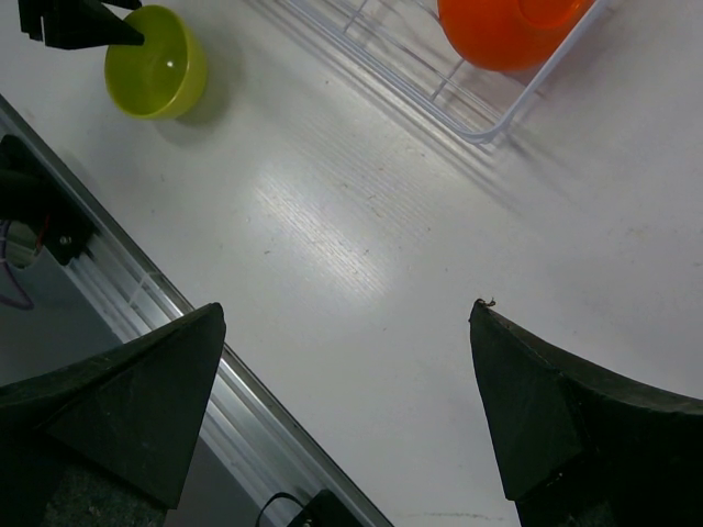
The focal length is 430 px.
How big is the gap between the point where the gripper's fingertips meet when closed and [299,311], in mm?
297

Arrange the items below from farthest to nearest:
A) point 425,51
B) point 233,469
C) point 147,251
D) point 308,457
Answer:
point 147,251
point 233,469
point 308,457
point 425,51

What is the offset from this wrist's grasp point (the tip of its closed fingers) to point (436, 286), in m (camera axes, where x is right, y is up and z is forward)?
(0.074, -0.004, 0.241)

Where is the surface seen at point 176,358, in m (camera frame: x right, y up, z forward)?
(-0.048, -0.025, 0.112)

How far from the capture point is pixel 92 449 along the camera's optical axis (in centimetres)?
7.8

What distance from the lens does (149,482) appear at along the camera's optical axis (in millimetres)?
99

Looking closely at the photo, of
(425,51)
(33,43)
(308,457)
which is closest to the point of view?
(425,51)

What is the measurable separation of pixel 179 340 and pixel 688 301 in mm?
364

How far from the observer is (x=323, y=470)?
0.433 m

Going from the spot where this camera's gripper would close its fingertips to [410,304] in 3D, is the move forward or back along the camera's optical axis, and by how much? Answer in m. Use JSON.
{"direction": "forward", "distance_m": 0.250}

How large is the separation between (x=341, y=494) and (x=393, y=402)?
4.38 inches

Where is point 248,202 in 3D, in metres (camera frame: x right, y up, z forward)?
(-0.118, 0.062, 0.457)

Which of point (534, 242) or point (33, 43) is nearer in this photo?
point (534, 242)

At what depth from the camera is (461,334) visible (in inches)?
15.10

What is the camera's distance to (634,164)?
33.5 centimetres

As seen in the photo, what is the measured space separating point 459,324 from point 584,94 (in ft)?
0.707

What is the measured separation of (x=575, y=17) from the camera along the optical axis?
0.888 feet

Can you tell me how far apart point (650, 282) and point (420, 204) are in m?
0.195

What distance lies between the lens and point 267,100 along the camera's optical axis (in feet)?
1.465

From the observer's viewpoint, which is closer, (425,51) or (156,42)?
(425,51)

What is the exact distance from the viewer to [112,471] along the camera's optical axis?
84 mm

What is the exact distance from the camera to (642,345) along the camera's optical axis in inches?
13.21

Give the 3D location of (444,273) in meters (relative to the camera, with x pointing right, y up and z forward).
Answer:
(0.075, -0.011, 0.388)

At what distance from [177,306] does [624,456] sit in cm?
49.5

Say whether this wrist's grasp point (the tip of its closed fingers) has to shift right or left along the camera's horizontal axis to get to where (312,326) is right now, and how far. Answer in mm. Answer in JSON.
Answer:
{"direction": "left", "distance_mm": 43}

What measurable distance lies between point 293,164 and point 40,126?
1.279 ft

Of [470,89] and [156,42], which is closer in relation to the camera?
[470,89]
